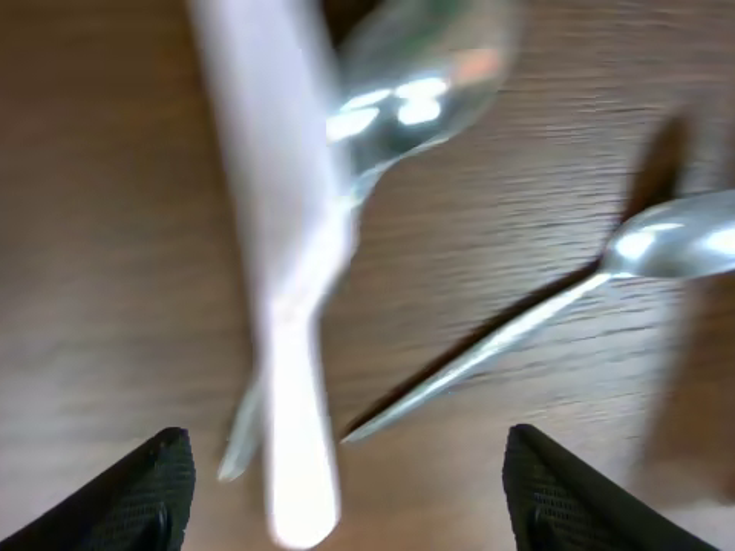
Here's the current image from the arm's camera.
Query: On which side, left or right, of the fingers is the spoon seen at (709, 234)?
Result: Horizontally, the spoon seen at (709, 234) is offset from the gripper to the right.
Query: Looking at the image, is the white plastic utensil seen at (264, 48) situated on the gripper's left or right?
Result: Relative to the end effector, the white plastic utensil seen at (264, 48) falls on the left.
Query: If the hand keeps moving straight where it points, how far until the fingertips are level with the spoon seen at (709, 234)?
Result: To be level with the spoon seen at (709, 234), the gripper must still advance 3.9 centimetres.
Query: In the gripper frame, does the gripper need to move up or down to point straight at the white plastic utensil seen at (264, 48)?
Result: In the gripper frame, pointing straight at the white plastic utensil seen at (264, 48) requires the gripper to move up.
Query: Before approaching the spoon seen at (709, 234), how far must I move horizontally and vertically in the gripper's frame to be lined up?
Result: In the gripper's frame, pointing the fingers straight at the spoon seen at (709, 234) calls for a shift of 8.6 centimetres to the right and 3.0 centimetres up.
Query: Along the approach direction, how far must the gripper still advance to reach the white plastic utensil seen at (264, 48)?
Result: The forward distance from the fingertips along the gripper's axis to the white plastic utensil seen at (264, 48) is 2.9 centimetres.
